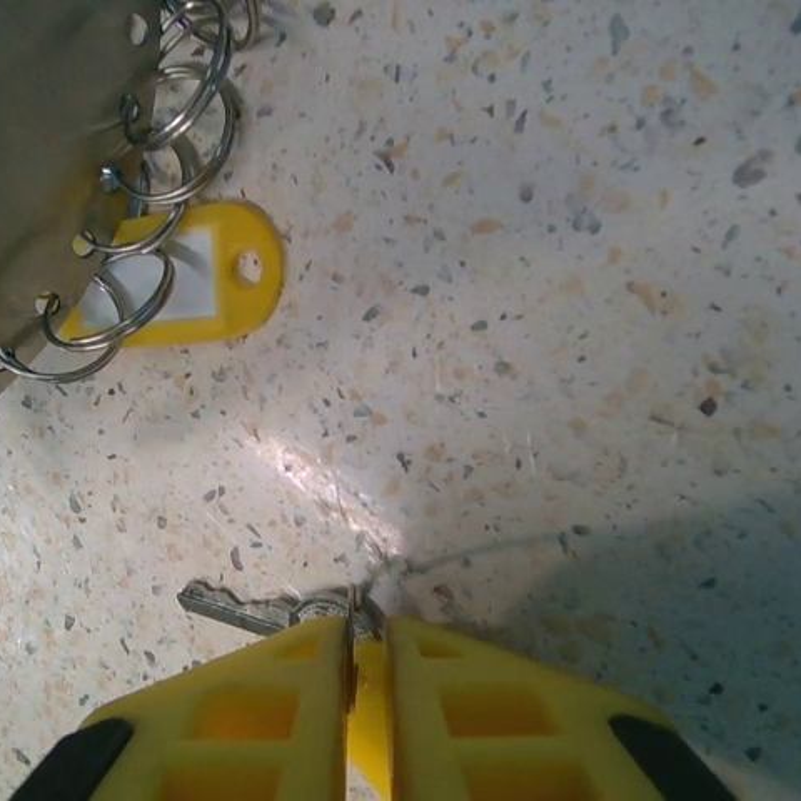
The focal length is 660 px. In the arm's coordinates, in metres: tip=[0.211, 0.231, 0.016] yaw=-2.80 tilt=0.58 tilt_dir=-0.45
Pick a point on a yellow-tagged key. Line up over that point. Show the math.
Yellow-tagged key: pixel (226, 249)
Spot straight below the gripper: (378, 637)
Offset right in the image: about -0.027 m
Offset up in the image: about 0.059 m
Image right, in the arm's axes = (cos(yaw), sin(yaw)) = (cos(-2.80), sin(-2.80)) = (-0.942, -0.335)
Image up, in the arm's axes = (-sin(yaw), cos(yaw)) = (0.335, -0.942)
Move = offset right * image right + offset up * image up = -0.027 * (-0.942, -0.335) + 0.059 * (0.335, -0.942) = (0.045, -0.047) m
Target = tip + move = (0.211, 0.231) + (0.045, -0.047) = (0.256, 0.184) m
Distance to move = sqrt(0.045^2 + (-0.047)^2) = 0.065 m
Already lined up (within 0.02 m)? 0.065 >= 0.02, so no
